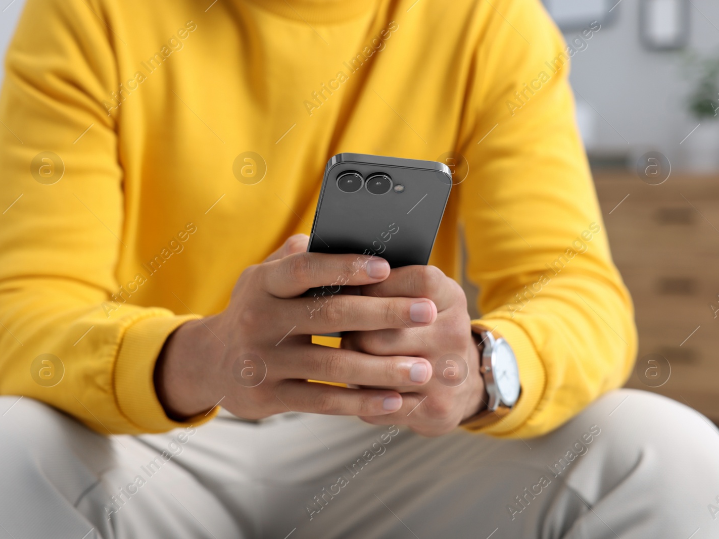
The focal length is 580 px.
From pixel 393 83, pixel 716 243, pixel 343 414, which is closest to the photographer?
pixel 343 414

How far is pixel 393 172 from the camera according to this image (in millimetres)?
371

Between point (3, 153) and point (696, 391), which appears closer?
point (3, 153)

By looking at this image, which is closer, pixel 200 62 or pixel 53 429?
pixel 53 429

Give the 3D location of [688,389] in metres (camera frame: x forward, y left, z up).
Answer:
(1.56, -0.87, -0.32)

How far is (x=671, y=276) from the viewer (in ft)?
5.14

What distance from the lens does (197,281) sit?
0.70 meters

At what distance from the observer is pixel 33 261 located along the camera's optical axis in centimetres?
59

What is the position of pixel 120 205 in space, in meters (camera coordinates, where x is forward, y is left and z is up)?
(0.67, 0.28, 0.07)

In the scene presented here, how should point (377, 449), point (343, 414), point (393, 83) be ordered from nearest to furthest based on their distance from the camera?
point (343, 414) < point (377, 449) < point (393, 83)

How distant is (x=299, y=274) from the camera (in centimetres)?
40

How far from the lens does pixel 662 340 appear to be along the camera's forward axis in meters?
1.57

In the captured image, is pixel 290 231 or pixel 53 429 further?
pixel 290 231

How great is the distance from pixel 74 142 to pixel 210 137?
5.8 inches

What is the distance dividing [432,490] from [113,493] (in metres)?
0.29

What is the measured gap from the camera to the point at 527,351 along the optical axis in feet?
1.76

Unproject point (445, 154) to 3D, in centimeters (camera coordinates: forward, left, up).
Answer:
(75, -11, 15)

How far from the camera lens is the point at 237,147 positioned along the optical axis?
69cm

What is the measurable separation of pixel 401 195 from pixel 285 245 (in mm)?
127

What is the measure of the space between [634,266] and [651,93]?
2.28ft

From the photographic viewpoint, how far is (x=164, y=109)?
684mm

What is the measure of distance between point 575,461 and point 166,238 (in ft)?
1.64

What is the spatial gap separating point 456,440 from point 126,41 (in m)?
0.58
